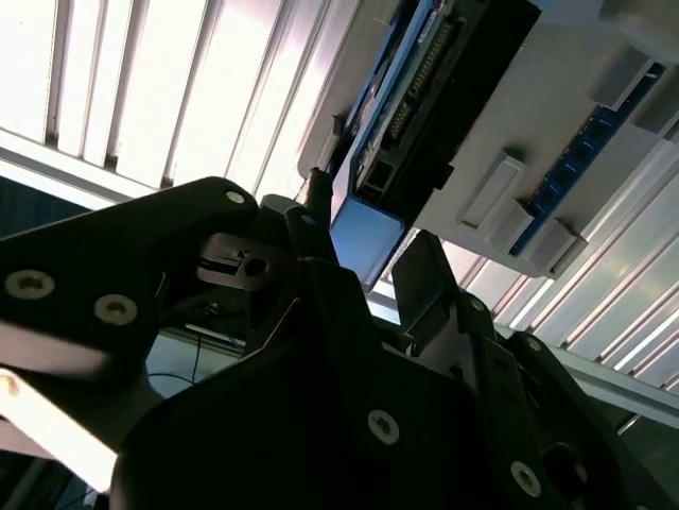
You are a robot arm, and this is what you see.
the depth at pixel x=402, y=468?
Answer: 6.3 cm
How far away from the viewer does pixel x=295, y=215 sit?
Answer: 11.7 cm
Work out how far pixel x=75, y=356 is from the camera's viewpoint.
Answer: 6.2 cm
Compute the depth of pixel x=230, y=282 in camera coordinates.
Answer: 10.4 cm
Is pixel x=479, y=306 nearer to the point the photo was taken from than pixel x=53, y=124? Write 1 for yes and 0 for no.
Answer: 1
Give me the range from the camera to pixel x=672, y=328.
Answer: 35.7 cm
